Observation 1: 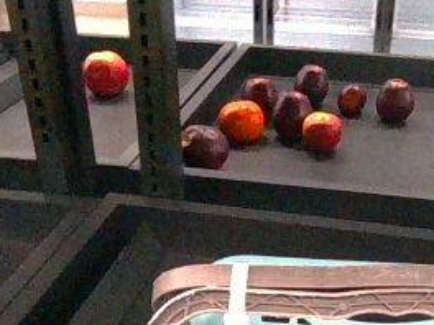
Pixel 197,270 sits 13 inches from the camera.
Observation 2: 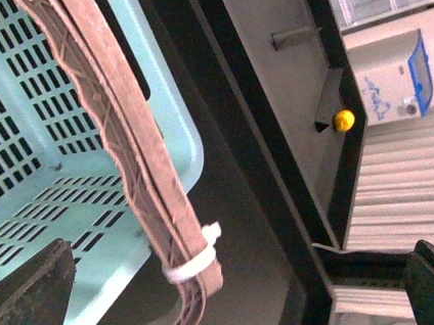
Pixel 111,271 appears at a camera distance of 11 inches.
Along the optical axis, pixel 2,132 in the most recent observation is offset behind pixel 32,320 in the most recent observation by 14 inches.
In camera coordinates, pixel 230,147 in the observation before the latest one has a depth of 49 inches.
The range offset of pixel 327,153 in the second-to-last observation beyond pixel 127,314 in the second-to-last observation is 16 inches.
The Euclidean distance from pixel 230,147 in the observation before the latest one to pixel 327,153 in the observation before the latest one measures 7 inches.
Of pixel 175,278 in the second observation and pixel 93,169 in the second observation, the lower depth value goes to pixel 175,278 in the second observation.
